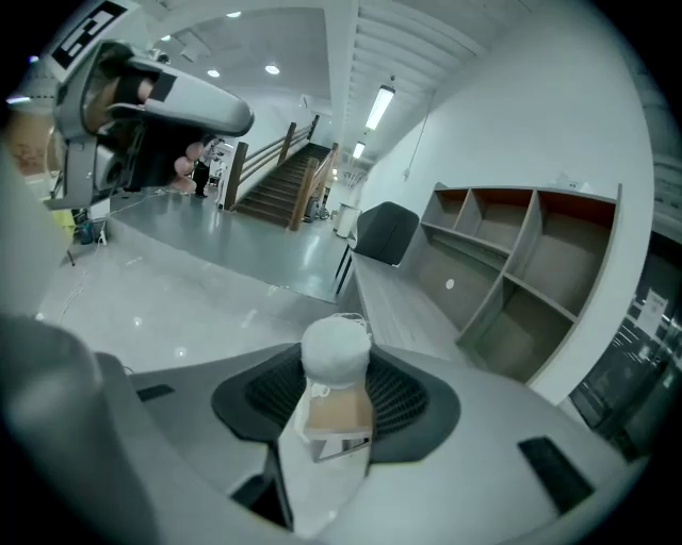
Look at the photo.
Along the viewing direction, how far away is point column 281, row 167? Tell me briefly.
Maybe 3.54 meters.

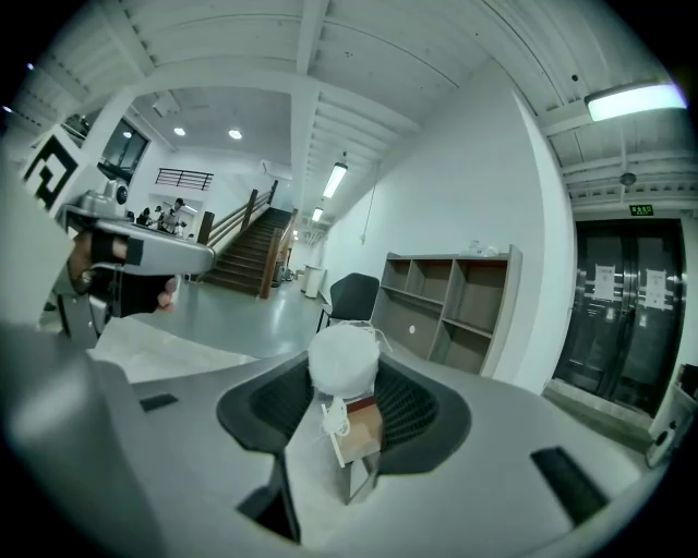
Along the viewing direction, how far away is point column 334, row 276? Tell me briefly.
Maybe 3.15 meters.

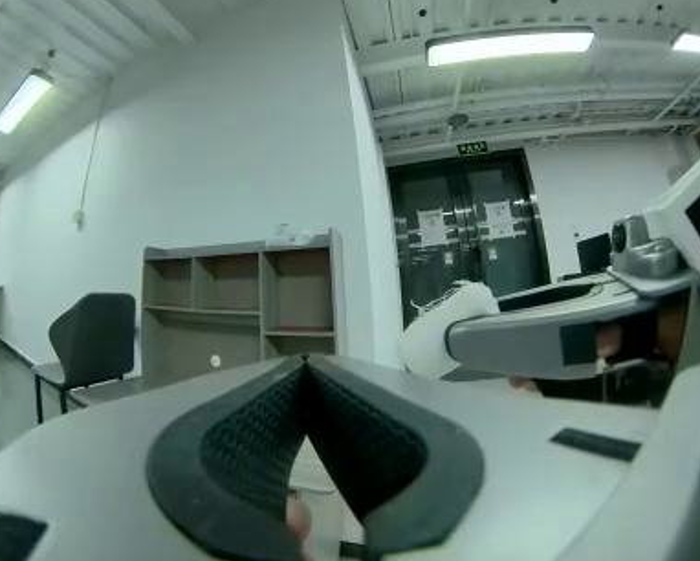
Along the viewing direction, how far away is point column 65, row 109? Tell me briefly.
Maybe 1.43 meters.

